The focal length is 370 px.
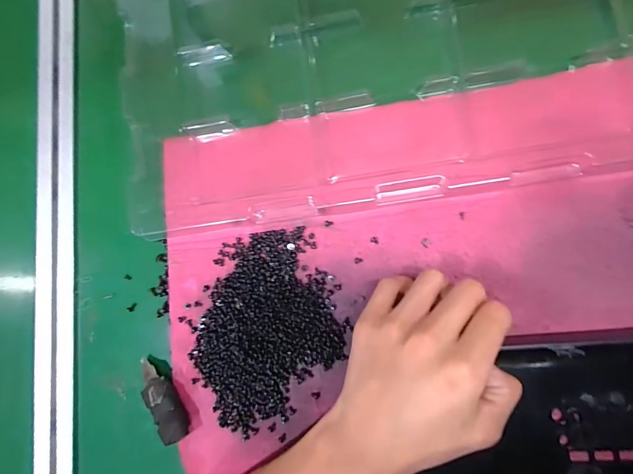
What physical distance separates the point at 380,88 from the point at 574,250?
0.650ft

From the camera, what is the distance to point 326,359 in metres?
0.29

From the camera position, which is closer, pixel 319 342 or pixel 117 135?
pixel 319 342

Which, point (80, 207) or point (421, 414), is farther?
point (80, 207)

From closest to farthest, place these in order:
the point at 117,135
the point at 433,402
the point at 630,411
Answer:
1. the point at 433,402
2. the point at 630,411
3. the point at 117,135

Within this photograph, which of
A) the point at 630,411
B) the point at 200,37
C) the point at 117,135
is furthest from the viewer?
the point at 117,135

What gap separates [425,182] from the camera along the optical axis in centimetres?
29.1

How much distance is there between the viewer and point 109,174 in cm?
35.7

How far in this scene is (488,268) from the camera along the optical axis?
0.28 metres

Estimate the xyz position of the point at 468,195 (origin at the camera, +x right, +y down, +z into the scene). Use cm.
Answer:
(11.8, -3.2, 28.4)

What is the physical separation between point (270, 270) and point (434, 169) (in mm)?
154

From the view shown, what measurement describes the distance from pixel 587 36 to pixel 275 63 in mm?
246

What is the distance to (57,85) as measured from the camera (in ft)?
1.18

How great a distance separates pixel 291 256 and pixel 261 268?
27mm

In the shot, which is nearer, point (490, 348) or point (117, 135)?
point (490, 348)

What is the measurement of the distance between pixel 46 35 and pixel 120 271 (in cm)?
25.0

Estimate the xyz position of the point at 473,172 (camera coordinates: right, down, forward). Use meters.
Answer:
(0.122, -0.050, 0.284)

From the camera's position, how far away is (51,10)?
1.193 ft

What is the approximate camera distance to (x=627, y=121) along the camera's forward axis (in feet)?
0.90

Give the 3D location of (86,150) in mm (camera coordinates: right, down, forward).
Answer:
(-221, -83, 353)

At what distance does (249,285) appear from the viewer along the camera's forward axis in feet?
0.97

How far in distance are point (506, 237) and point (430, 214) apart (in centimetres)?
6.0

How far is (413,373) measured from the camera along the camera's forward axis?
20.0 centimetres
